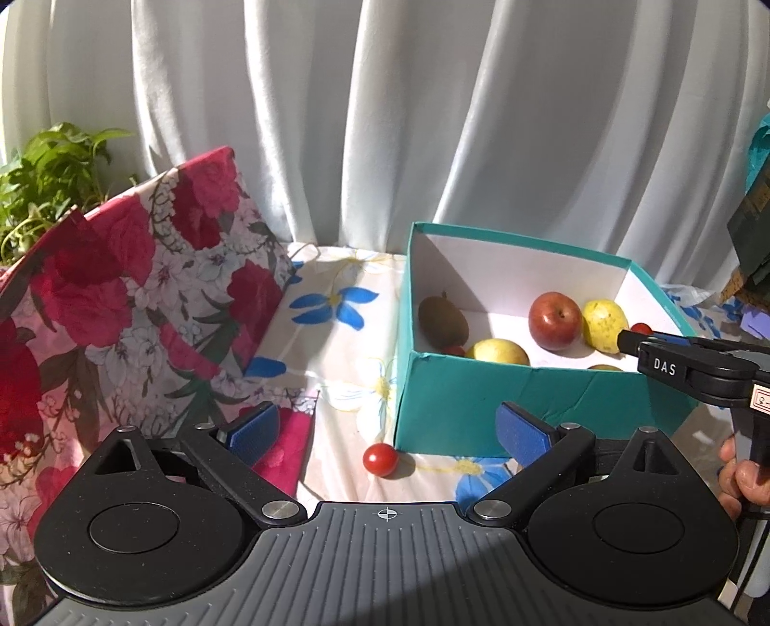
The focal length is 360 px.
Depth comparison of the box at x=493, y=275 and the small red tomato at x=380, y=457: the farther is the box.
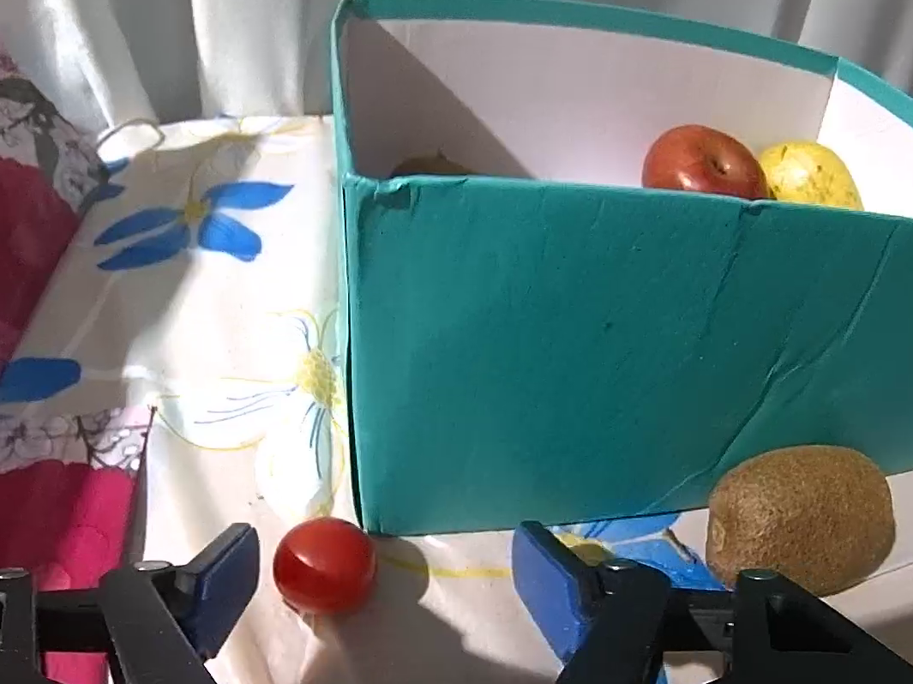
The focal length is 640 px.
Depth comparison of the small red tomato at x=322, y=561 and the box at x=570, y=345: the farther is the small red tomato.
